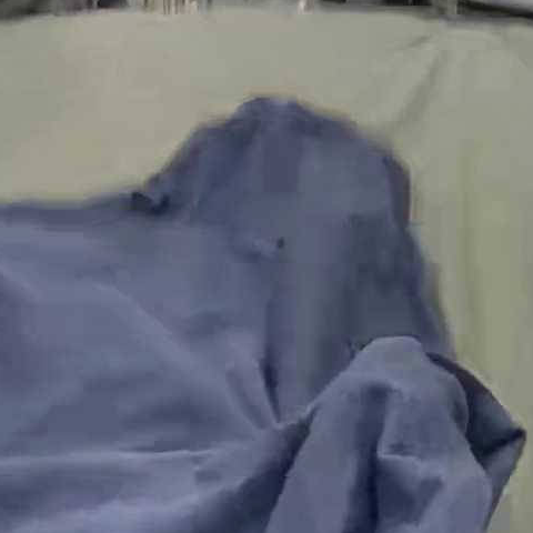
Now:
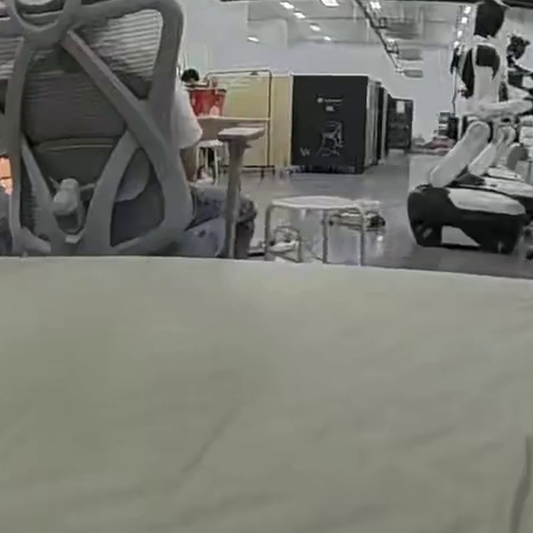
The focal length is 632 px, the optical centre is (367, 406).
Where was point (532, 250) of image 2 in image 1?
[444, 7]
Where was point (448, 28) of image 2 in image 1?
out of view
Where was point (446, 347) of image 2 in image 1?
[253, 67]
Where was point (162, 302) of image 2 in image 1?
out of view
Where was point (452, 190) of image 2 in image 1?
out of view
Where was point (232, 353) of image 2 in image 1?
[30, 95]
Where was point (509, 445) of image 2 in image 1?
hidden
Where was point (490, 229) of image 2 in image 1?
out of view
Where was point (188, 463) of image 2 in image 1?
out of view
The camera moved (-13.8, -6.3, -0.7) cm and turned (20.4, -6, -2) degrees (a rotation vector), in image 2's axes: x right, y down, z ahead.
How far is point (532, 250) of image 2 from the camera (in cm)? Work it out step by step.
Match in image 1: (444, 7)
Lens distortion: too large to triangulate
Depth ≈ 366.2 cm
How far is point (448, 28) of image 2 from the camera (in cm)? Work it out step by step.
Match in image 1: out of view, so can't triangulate
Depth ≈ 638.9 cm
